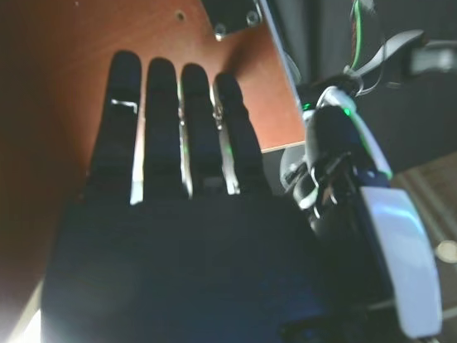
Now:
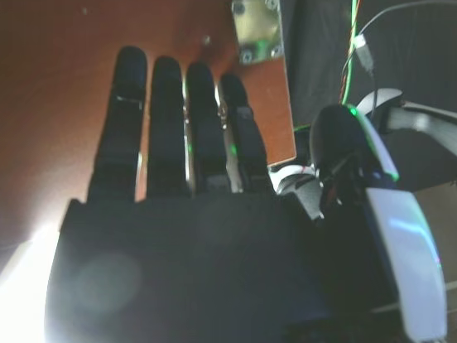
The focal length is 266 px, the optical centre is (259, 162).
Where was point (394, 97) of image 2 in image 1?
[412, 39]
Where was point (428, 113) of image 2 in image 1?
[452, 47]
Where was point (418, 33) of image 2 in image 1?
out of view
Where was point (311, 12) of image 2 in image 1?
out of view
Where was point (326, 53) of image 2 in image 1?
[345, 14]
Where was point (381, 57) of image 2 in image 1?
[404, 8]
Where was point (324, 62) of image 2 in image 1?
[344, 24]
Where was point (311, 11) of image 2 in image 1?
out of view
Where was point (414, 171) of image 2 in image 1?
out of view
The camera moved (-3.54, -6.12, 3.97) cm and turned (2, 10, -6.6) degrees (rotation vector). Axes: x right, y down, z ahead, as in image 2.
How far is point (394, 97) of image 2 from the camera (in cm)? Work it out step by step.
Match in image 1: (412, 39)
Lens distortion: too large to triangulate
Estimated depth ≈ 51.4 cm
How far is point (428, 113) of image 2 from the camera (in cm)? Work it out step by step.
Match in image 1: (452, 47)
Lens distortion: too large to triangulate
Estimated depth ≈ 49.9 cm
